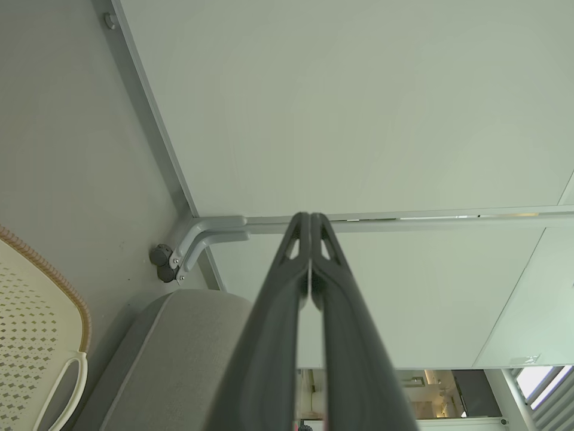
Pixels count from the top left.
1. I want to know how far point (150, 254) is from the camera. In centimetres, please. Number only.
85.3
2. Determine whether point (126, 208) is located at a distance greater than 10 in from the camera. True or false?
True.
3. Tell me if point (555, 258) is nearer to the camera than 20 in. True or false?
False.
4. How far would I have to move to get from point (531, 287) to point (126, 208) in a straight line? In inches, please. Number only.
56.1
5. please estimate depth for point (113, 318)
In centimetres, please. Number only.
70.4
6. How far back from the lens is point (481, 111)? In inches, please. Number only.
27.0
